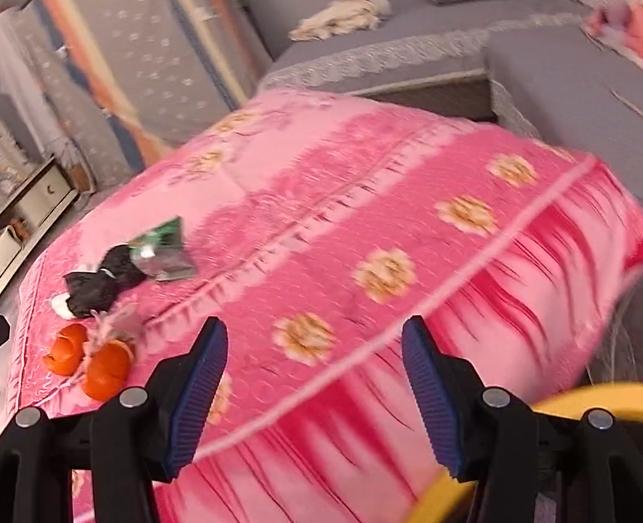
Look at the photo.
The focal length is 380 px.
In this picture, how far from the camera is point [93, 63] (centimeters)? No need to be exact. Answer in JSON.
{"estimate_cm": 187}
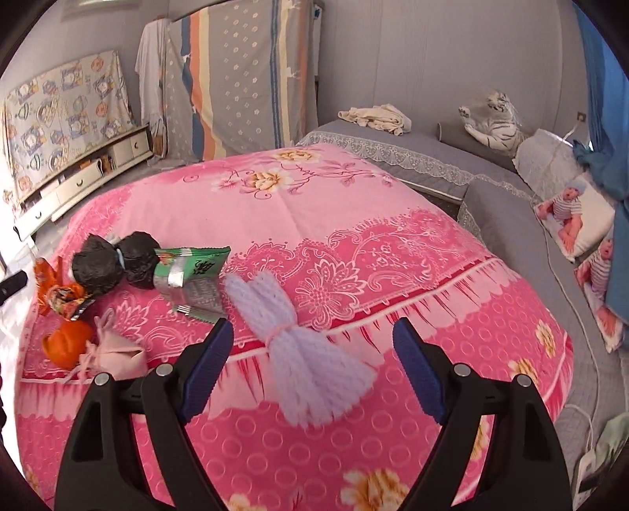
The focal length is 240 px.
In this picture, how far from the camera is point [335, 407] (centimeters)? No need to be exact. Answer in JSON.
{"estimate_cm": 13}
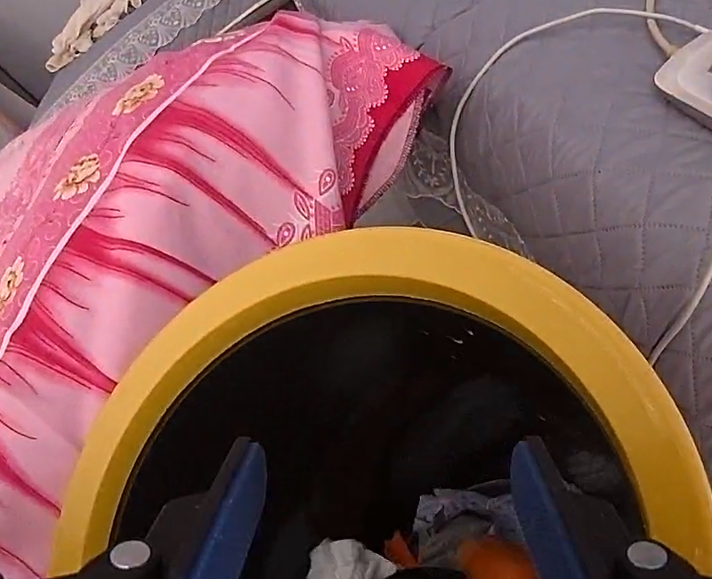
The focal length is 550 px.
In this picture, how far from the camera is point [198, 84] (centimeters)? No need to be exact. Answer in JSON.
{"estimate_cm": 35}
